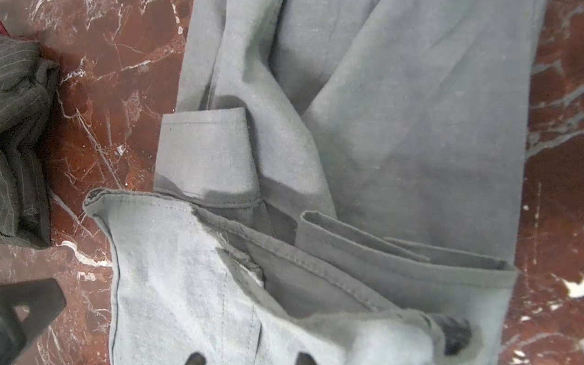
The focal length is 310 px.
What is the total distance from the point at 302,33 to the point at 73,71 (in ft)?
0.929

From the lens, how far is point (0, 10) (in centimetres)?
39.5

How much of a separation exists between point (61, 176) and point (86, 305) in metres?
0.143

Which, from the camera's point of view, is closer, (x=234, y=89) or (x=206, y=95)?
(x=234, y=89)

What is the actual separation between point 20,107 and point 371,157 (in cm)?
34.9

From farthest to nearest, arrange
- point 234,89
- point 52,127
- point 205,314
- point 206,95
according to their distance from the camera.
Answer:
point 52,127 → point 206,95 → point 234,89 → point 205,314

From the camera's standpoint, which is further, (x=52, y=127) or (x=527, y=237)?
(x=52, y=127)

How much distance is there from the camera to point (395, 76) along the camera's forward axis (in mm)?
169

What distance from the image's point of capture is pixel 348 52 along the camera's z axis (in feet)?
0.574

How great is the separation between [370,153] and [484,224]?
6.0cm

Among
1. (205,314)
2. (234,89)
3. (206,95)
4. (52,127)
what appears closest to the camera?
(205,314)

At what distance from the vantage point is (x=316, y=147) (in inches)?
6.66

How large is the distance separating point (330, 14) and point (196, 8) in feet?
0.336

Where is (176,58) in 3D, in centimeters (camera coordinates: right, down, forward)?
(-10.0, -9.9, 25.3)

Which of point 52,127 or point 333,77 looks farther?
point 52,127

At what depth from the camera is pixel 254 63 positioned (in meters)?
0.173

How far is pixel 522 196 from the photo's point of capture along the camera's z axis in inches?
6.41

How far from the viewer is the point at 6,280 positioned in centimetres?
39.1

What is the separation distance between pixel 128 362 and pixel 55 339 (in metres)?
0.216

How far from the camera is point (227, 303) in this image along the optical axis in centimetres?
14.3

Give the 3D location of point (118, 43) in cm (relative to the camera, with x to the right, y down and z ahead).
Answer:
(-17.2, -12.9, 28.4)

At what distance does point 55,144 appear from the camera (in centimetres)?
33.3

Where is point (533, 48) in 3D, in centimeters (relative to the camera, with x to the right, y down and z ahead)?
(10.2, -5.3, 15.1)
